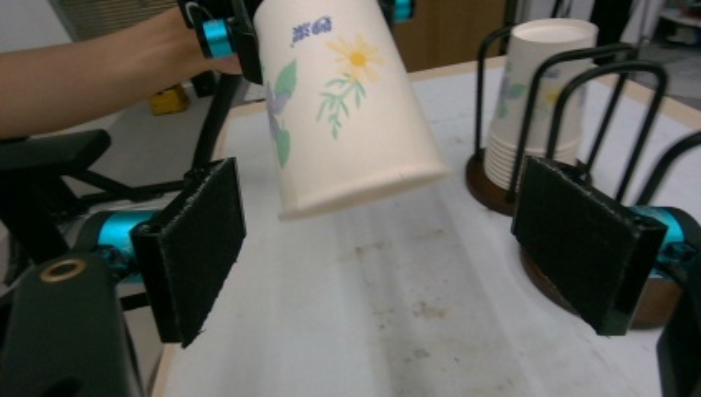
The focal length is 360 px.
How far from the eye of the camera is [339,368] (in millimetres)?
222

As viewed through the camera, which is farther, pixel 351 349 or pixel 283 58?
pixel 351 349

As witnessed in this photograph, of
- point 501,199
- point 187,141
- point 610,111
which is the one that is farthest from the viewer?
point 187,141

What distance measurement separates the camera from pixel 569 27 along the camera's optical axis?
0.250 m

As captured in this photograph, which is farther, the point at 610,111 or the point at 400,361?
the point at 610,111

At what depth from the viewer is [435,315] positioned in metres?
0.240

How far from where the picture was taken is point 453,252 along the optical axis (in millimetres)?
280

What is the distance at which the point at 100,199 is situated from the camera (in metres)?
1.701

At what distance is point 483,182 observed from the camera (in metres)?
0.325

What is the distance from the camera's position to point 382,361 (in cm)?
22.1

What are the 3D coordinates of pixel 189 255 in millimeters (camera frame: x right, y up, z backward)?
(-33, -12, -75)

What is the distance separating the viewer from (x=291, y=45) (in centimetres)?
12.4

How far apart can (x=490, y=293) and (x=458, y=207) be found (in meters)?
0.091

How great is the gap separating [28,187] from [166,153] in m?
1.651

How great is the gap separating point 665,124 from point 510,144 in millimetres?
223

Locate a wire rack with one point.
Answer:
(556, 114)

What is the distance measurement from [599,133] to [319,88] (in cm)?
25.1

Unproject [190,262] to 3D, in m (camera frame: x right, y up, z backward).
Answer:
(-0.033, -0.014, -0.075)
